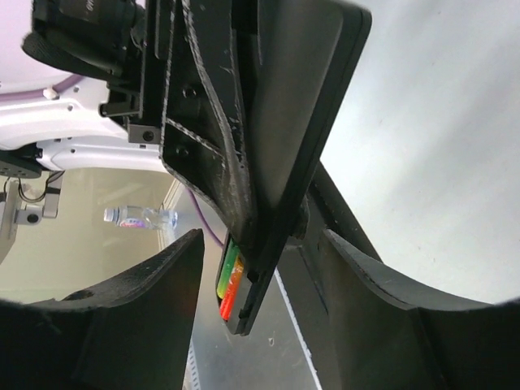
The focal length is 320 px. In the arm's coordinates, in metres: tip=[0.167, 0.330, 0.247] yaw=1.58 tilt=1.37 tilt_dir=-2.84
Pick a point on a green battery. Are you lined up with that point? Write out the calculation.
Green battery: pixel (232, 262)
Spot straight below the gripper: (475, 264)
Gap right in the picture ≈ -0.013 m
Gap up in the picture ≈ -0.013 m
Picture right, in the arm's axes = (cos(yaw), sin(yaw)) = (cos(1.58), sin(1.58)) = (-0.009, 1.000)
Picture up, in the arm's axes = (-sin(yaw), cos(yaw)) = (-1.000, -0.009)
Move = gap right × picture right + gap up × picture up = -0.013 × (-0.009, 1.000) + (-0.013) × (-1.000, -0.009) = (0.013, -0.013) m
New position = tip + move = (0.167, 0.330) + (0.013, -0.013) = (0.180, 0.317) m
Distance to move = √(0.013² + (-0.013)²) = 0.018 m
Lined up (within 0.02 m)? 0.018 < 0.02, so yes
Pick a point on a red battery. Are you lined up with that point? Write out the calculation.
Red battery: pixel (231, 295)
Spot straight below the gripper: (475, 264)
Gap right in the picture ≈ -0.021 m
Gap up in the picture ≈ -0.028 m
Picture right, in the arm's axes = (cos(yaw), sin(yaw)) = (cos(1.58), sin(1.58)) = (-0.009, 1.000)
Picture up, in the arm's axes = (-sin(yaw), cos(yaw)) = (-1.000, -0.009)
Move = gap right × picture right + gap up × picture up = -0.021 × (-0.009, 1.000) + (-0.028) × (-1.000, -0.009) = (0.028, -0.021) m
New position = tip + move = (0.167, 0.330) + (0.028, -0.021) = (0.195, 0.309) m
Distance to move = √(0.028² + (-0.021)²) = 0.035 m
Lined up (within 0.02 m)? 0.035 ≥ 0.02, so no
